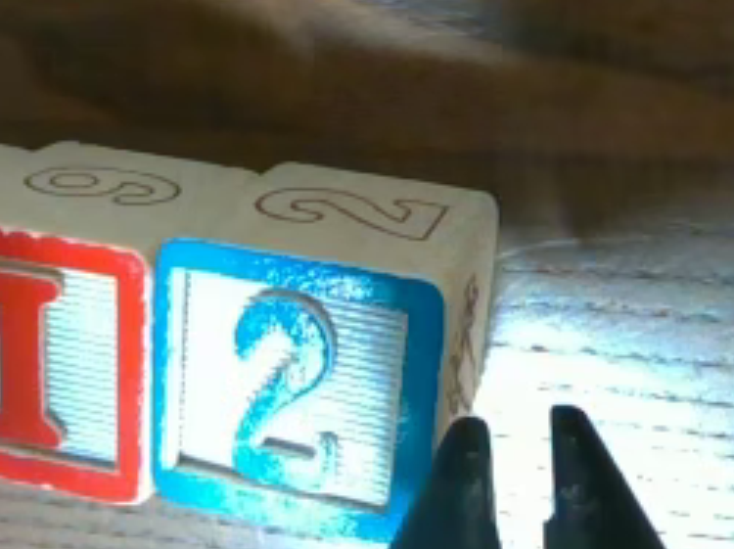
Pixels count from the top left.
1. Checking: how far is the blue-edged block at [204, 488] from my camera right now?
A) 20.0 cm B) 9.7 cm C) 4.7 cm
B
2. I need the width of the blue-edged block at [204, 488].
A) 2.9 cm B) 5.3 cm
A
